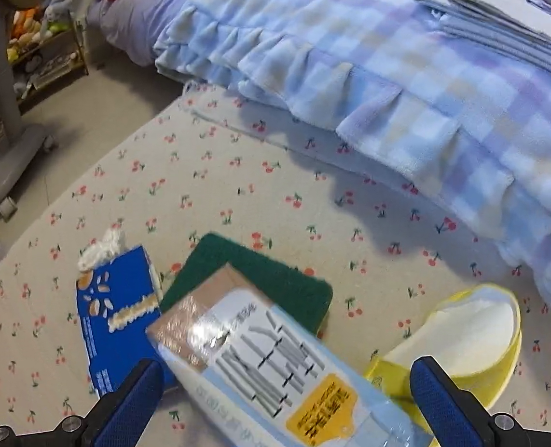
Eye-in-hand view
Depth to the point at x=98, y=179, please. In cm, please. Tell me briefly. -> Roughly 25.7 centimeters from the viewpoint.
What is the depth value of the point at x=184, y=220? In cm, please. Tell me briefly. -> About 22.3 centimeters.
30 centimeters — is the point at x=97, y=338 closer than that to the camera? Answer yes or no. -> yes
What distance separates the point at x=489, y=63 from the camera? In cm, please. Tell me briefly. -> Somewhere near 13.7 centimeters.
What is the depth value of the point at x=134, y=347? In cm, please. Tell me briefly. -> Looks like 14.2 centimeters.
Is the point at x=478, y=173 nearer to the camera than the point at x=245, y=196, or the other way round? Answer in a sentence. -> That's the point at x=478, y=173.
